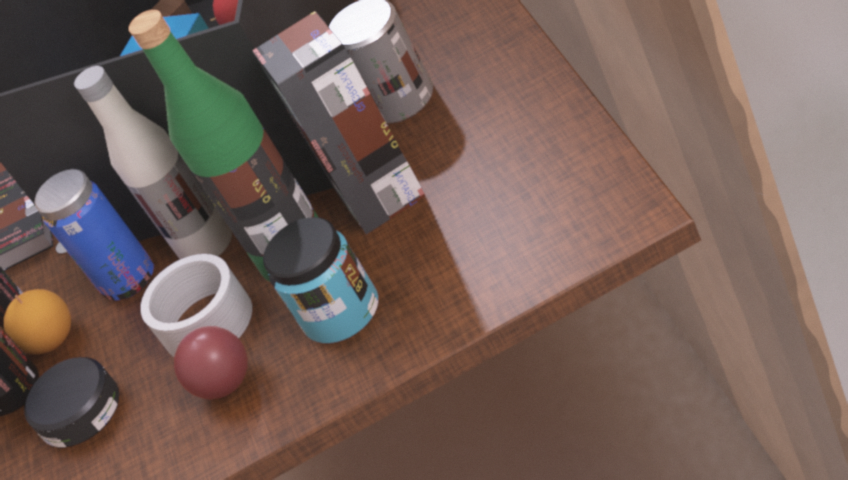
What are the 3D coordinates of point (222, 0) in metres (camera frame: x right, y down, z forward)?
(-0.225, -0.267, 1.762)

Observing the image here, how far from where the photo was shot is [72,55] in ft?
5.754

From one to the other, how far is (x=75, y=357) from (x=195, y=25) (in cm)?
39.4

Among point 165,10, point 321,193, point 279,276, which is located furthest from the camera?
point 165,10

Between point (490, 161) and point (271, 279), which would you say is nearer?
point (271, 279)

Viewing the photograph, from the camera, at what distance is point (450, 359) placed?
1.368 meters

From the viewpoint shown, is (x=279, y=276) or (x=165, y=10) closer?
(x=279, y=276)

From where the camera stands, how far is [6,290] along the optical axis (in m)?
1.598

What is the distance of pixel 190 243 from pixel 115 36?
0.420m

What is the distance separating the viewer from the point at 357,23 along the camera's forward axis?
1.558 meters

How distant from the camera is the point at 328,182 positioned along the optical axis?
1573 millimetres

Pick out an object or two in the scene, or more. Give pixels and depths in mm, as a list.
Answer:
- jar [94, 234]: 1519 mm

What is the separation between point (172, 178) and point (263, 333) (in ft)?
0.573

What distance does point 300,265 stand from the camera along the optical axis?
4.487 ft

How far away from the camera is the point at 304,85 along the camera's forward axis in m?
1.392

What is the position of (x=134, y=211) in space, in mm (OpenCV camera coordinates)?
(-295, -29, 1610)

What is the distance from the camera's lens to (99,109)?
1452mm

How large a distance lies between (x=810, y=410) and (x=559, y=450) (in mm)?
688
